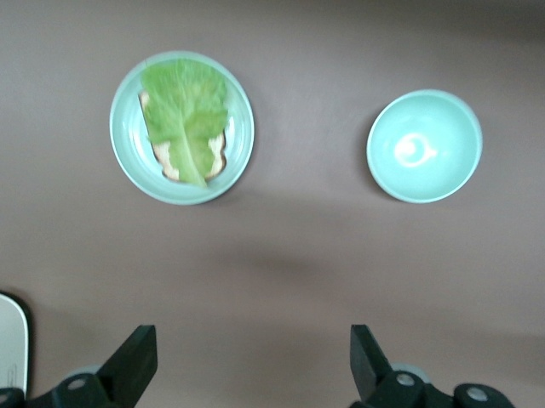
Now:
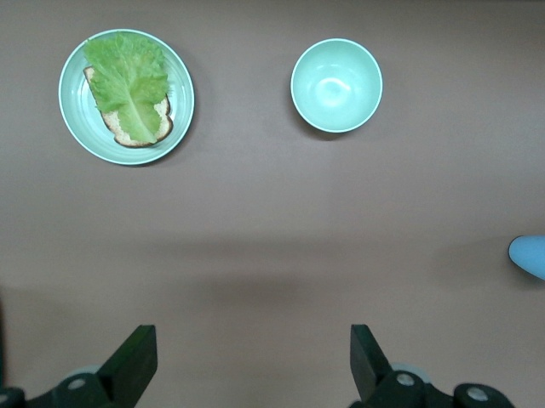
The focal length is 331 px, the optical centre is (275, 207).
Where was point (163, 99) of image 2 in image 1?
[220, 134]
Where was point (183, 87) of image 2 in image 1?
[243, 122]
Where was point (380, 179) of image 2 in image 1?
[453, 252]
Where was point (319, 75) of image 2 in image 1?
[402, 126]
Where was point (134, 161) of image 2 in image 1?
[179, 199]
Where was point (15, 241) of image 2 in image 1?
[53, 261]
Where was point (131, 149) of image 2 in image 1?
[178, 185]
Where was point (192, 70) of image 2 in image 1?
[254, 105]
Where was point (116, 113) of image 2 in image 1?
[167, 145]
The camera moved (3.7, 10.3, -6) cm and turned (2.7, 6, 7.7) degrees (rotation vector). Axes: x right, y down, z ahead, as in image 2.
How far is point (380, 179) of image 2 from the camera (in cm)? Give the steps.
In image 1: (453, 252)
Lens distortion: small
With the camera's turn undone = (453, 252) rotated by (-2.7, -6, -7.7) degrees = (417, 244)
Shift in y = 244 - 179 = 65 px
Pixels from centre = 244 - 207 = 37 px
Depth = (focal length * move down - pixels from centre * move ahead) / shift = (331 * 10.3 - 37 * (-6)) / 65 = (3409.3 - (-222)) / 65 = 3631.3 / 65 = 55.9 cm
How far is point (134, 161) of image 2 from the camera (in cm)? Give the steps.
In image 1: (179, 199)
Lens distortion: small
With the camera's turn undone = (179, 199) rotated by (-2.7, -6, -7.7) degrees = (141, 230)
Shift in y = 230 - 161 = 69 px
Pixels from centre = 230 - 207 = 23 px
Depth = (focal length * move down - pixels from centre * move ahead) / shift = (331 * 10.3 - 23 * (-6)) / 69 = (3409.3 - (-138)) / 69 = 3547.3 / 69 = 51.4 cm
